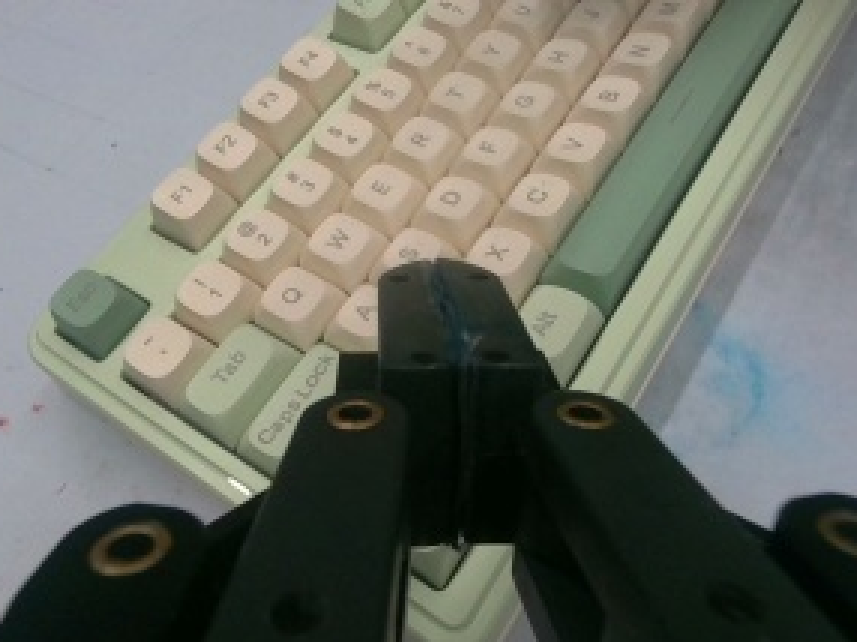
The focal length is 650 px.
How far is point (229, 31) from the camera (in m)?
0.279
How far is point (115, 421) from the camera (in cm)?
16.0
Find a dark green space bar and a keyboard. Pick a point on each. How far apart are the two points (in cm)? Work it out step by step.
Dark green space bar: at (603, 250), depth: about 14.9 cm
Keyboard: at (537, 139), depth: about 17.1 cm
Difference in the image plane: about 3.4 cm
Depth difference = 17.1 - 14.9 = 2.2 cm
Total distance = sqrt(difference in the image plane^2 + depth difference^2) = sqrt(3.4^2 + 2.2^2) = 4.0 cm
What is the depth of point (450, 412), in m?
0.082
